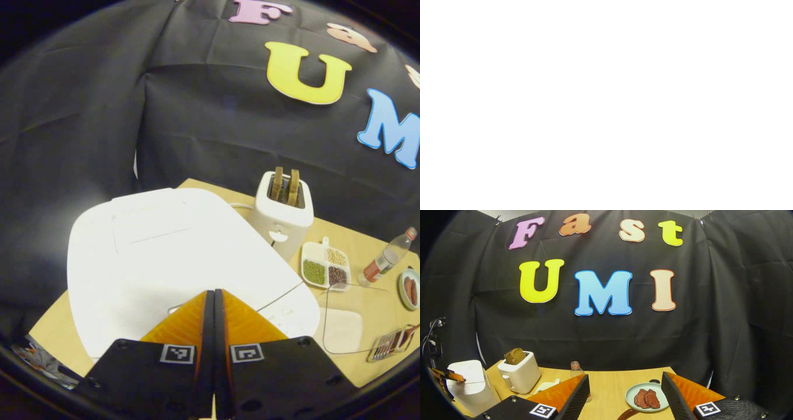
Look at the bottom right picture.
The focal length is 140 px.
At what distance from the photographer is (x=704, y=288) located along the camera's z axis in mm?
818

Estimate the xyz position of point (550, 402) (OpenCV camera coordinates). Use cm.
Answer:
(-4.5, 7.4, 8.1)

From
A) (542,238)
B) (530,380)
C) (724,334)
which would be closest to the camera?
(530,380)

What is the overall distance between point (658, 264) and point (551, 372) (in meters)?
1.01

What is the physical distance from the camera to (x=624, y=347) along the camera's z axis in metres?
0.85

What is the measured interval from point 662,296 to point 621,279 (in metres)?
0.29

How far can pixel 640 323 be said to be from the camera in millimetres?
845

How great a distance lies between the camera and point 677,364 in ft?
2.74

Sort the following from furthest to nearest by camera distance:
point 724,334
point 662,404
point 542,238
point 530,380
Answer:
point 542,238 > point 724,334 > point 530,380 > point 662,404

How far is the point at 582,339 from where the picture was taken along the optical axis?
84.3 centimetres

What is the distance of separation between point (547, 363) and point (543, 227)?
3.651ft

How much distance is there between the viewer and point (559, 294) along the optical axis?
0.83m

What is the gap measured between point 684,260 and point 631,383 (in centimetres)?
97.5

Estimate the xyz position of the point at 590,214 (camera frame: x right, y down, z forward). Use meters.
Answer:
(-0.159, -0.880, 0.831)

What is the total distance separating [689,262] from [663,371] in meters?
0.86

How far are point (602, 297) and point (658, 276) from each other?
1.274ft

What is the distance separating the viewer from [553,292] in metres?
0.83

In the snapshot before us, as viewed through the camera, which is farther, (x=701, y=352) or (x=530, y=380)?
(x=701, y=352)

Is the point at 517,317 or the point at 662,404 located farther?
the point at 517,317

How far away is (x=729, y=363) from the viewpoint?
22.96 inches

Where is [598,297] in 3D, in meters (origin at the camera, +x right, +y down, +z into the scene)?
(-0.048, -0.115, 0.839)

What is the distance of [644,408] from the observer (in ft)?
1.30
